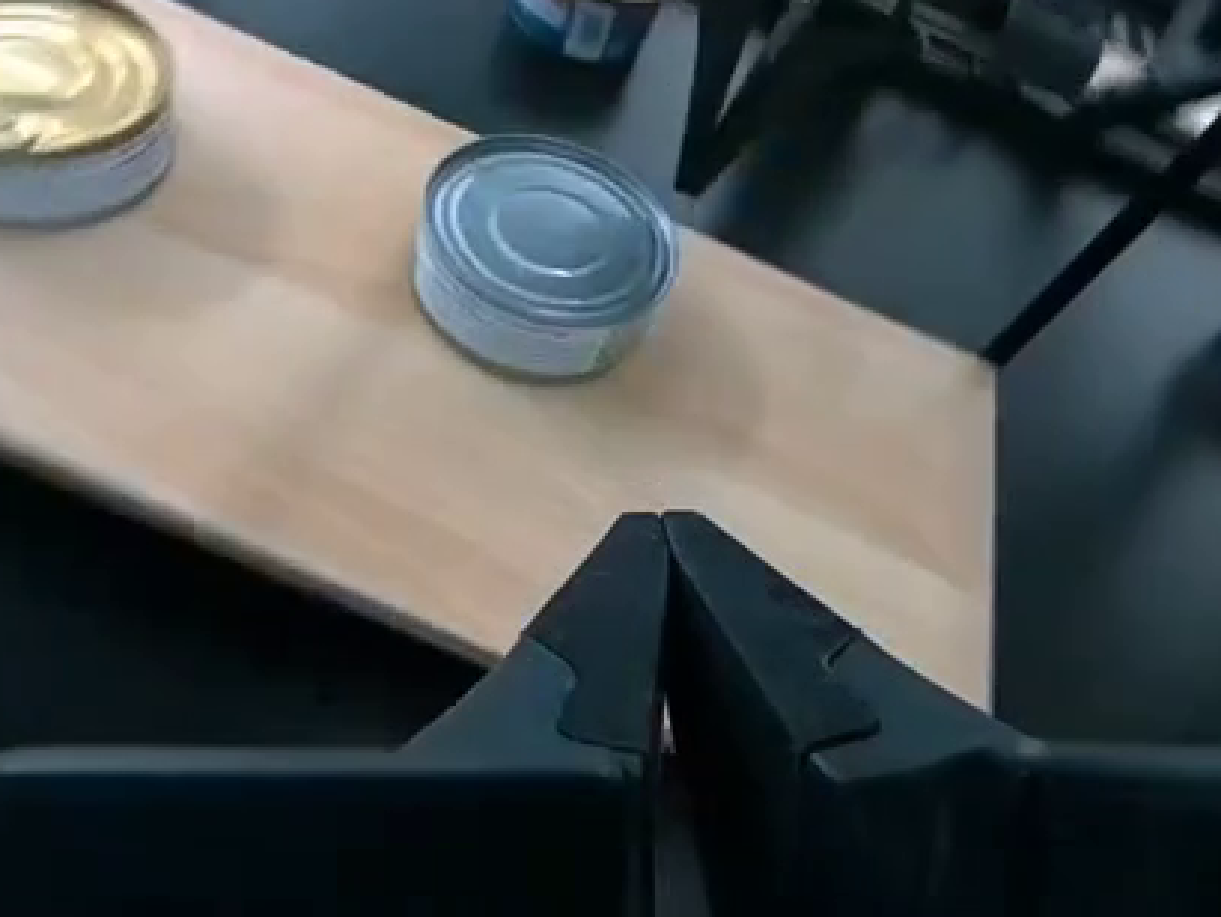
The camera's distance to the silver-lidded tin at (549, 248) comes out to 12 inches.
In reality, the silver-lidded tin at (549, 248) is 3 inches wide.
